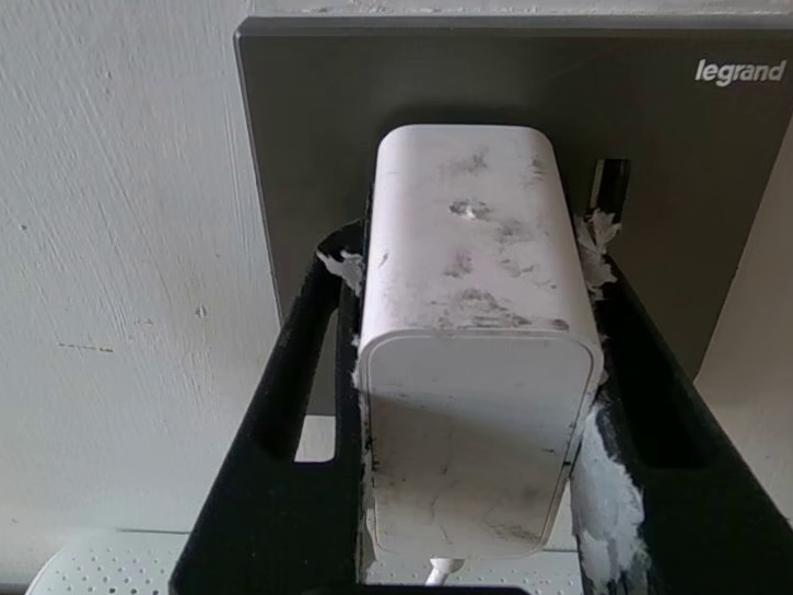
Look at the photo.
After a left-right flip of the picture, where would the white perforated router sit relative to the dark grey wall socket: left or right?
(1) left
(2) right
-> 2
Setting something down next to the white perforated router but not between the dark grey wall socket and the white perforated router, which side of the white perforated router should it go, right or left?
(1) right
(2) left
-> 2
